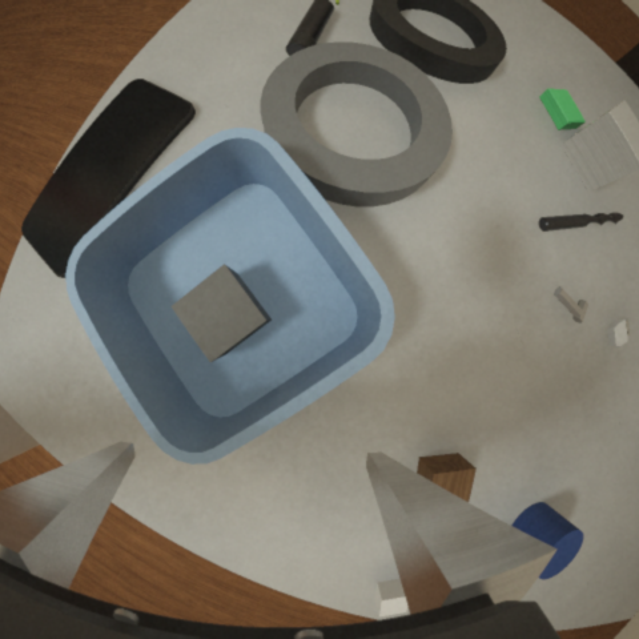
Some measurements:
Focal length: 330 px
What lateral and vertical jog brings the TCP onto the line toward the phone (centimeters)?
Left 10.5 cm and up 14.2 cm.
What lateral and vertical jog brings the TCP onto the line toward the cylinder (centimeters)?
Right 20.2 cm and down 9.6 cm.
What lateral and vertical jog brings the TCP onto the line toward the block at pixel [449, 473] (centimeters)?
Right 10.9 cm and down 3.9 cm.
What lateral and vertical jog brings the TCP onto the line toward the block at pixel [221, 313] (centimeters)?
Left 1.4 cm and up 5.0 cm.
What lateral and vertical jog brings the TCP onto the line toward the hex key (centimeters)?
Right 21.8 cm and up 5.4 cm.
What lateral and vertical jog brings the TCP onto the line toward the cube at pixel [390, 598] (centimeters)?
Right 9.1 cm and down 14.7 cm.
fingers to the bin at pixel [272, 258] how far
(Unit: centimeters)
About 10.9 cm.
